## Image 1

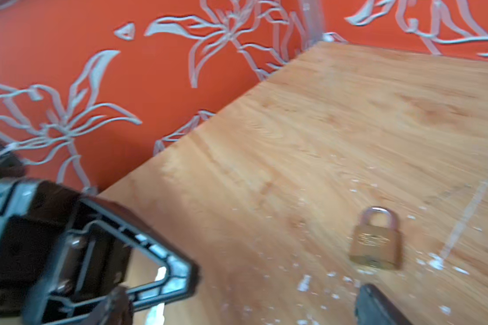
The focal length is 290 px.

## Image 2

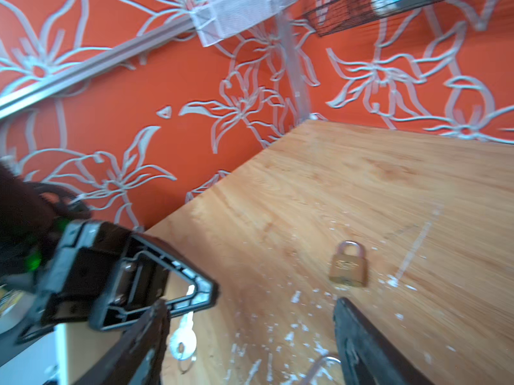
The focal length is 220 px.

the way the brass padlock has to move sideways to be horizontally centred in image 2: left.
